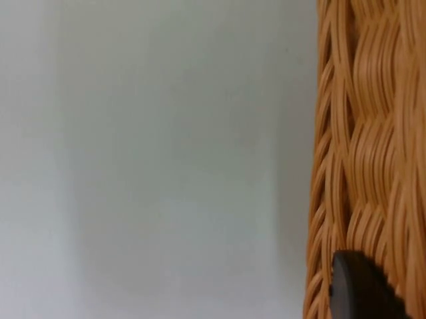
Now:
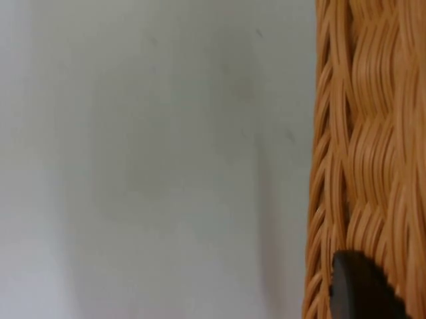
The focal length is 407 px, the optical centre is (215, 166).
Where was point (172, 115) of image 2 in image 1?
[214, 23]
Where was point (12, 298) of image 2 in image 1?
[85, 160]
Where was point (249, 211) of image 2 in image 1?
[281, 116]
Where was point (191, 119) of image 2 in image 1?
[231, 28]
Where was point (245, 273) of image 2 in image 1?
[276, 169]
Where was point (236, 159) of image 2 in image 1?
[271, 67]
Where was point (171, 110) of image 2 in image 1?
[213, 18]
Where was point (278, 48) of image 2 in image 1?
out of view
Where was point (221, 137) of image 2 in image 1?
[257, 46]
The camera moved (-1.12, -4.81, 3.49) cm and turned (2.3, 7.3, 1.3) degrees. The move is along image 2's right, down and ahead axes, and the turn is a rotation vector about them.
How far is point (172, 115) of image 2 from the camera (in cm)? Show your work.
Match in image 1: (214, 23)
Lens distortion: small
Without the rotation = (214, 23) rotated by (-2.3, -7.3, -1.3) degrees = (159, 41)
Parallax in y = 41 − 115 = -74 px
Pixels from centre = 41 − 166 = -125 px
Depth = (focal length × move down − pixels from centre × move ahead) / parallax = (407 × (-4.81) − (-125) × 3.49) / (-74) = (-1957.67 − (-436.25)) / (-74) = -1521.42 / (-74) = 20.6 cm
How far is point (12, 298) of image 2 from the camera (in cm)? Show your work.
Match in image 1: (85, 160)
Lens distortion: small
Without the rotation = (85, 160) rotated by (-2.3, -7.3, -1.3) degrees = (25, 180)
Parallax in y = 180 − 298 = -118 px
Pixels from centre = 180 − 166 = 14 px
Depth = (focal length × move down − pixels from centre × move ahead) / parallax = (407 × (-4.81) − 14 × 3.49) / (-118) = (-1957.67 − 48.86) / (-118) = -2006.53 / (-118) = 17.0 cm
